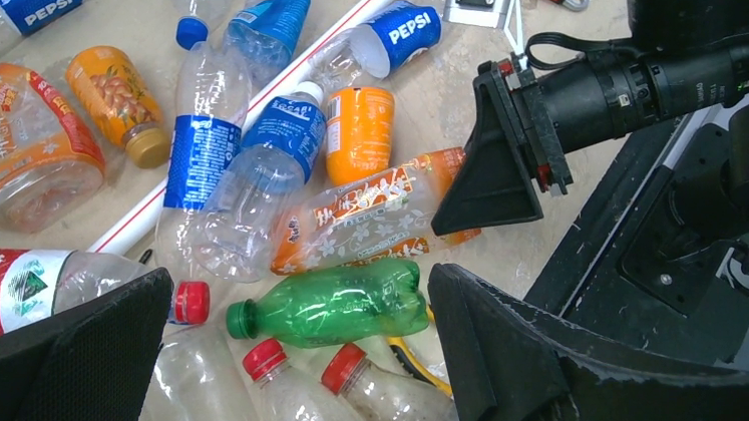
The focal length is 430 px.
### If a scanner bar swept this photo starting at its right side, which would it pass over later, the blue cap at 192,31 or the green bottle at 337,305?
the blue cap

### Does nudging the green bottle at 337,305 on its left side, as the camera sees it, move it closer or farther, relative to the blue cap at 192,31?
farther

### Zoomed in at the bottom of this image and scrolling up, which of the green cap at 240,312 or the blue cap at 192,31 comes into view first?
the green cap

